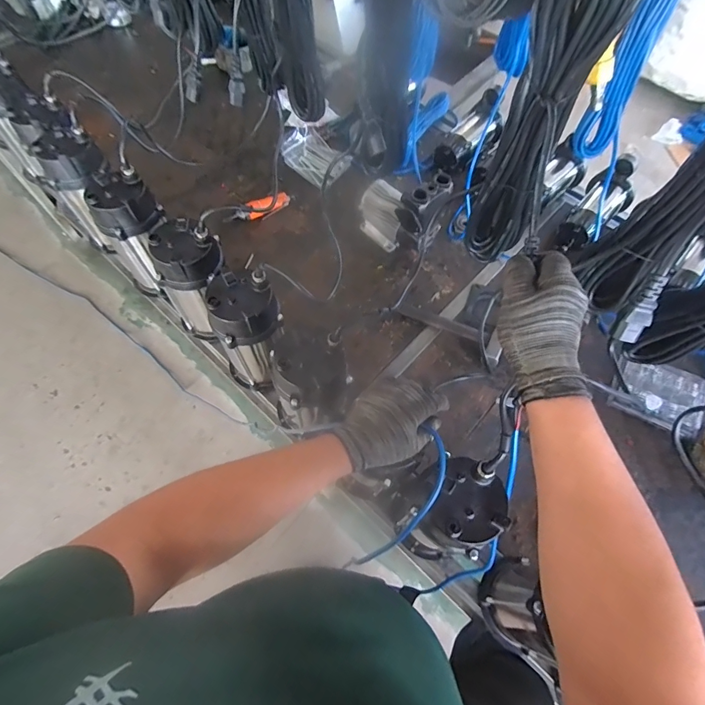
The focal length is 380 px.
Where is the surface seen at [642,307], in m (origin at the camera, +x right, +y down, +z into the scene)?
(0.259, -0.040, 0.343)

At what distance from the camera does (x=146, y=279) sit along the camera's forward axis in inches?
34.32

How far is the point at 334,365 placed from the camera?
0.609 meters

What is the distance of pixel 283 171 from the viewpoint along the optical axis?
43.99 inches

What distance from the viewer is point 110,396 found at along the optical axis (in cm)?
160.9

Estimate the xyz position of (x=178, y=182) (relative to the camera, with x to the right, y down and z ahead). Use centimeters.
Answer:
(-54.0, -52.8, 119.8)

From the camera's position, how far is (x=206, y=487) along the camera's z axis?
417mm

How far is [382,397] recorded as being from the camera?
505 millimetres

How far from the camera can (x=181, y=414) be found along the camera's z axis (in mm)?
1562

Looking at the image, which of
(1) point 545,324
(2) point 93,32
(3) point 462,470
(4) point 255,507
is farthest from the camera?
(2) point 93,32

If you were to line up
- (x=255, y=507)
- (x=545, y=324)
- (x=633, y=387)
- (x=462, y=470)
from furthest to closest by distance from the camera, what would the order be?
(x=633, y=387) > (x=462, y=470) > (x=255, y=507) > (x=545, y=324)

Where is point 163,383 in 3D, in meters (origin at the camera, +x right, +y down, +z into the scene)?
(-0.795, 0.134, 1.621)

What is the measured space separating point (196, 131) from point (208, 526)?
1.277m

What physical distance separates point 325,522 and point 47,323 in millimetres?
1544

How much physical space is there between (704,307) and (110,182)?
959mm

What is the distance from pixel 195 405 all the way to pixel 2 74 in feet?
3.641

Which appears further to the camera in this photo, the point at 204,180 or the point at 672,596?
the point at 204,180

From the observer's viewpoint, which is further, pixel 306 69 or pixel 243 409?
pixel 243 409

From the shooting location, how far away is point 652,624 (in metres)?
0.260

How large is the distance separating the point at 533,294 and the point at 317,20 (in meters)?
1.745

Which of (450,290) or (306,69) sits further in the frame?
(450,290)

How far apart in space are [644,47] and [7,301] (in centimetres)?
235.5

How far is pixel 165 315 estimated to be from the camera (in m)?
1.676
